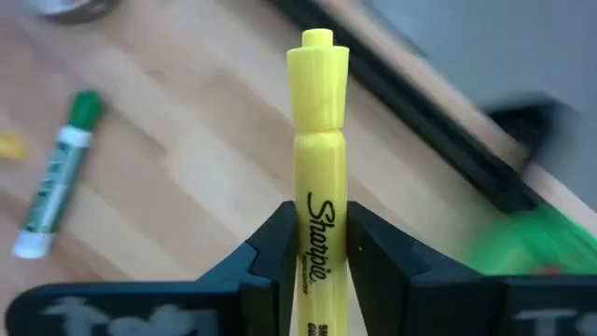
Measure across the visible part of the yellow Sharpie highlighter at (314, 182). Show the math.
True size ≈ 1.6 cm
Endpoints: (295, 182), (347, 182)
Size in pixels = 347 - 295 = 52 px
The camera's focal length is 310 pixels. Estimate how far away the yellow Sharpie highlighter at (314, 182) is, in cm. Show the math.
Depth = focal length · true size / size in pixels = 310 · 1.6 / 52 = 9.5 cm
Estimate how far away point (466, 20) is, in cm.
24.4
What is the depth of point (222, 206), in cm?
22.2
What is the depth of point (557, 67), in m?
0.244
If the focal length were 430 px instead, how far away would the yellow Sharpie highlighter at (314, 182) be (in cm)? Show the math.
Depth = focal length · true size / size in pixels = 430 · 1.6 / 52 = 13.2 cm
